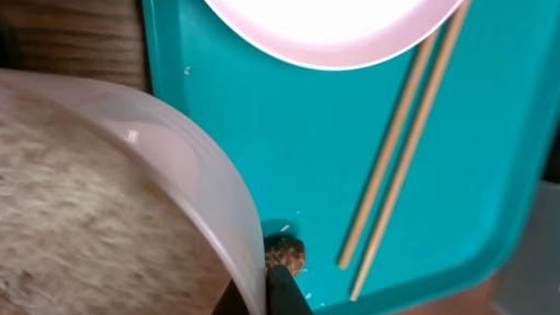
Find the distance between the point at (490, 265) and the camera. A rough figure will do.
About 0.34 meters.
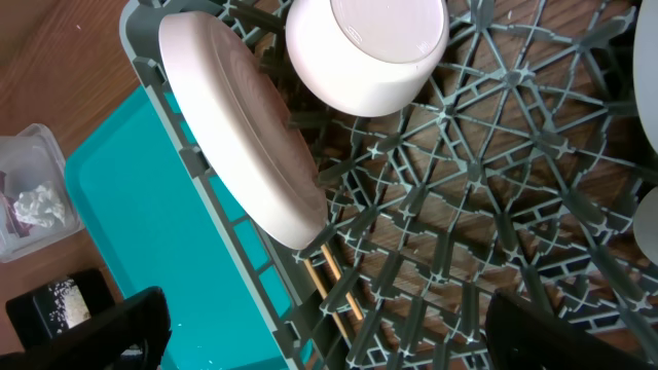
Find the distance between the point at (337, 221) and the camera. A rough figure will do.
About 0.36 meters.
